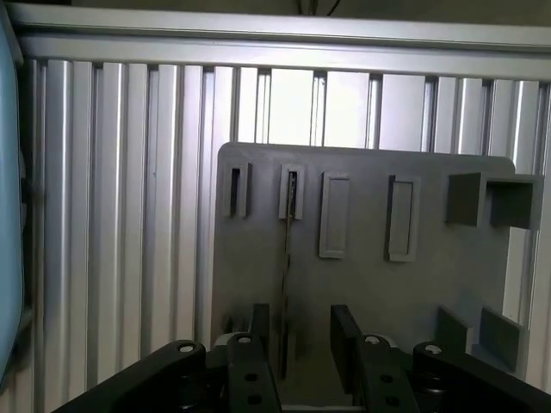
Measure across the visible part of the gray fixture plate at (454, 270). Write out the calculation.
True size ≈ 20.8 cm
Opposite edges: (213, 270), (504, 285)
Size in the image = √((504 - 213)² + (285 - 270)²) = 291 px
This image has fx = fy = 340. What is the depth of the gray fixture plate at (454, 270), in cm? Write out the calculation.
Depth = focal length × true size / size in the image = 340 × 20.8 / 291 = 24.3 cm
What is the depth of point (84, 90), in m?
0.242
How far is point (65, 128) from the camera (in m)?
0.244
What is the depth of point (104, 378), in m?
0.250
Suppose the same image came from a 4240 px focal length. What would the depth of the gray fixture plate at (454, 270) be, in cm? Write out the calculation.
Depth = focal length × true size / size in the image = 4240 × 20.8 / 291 = 303.1 cm
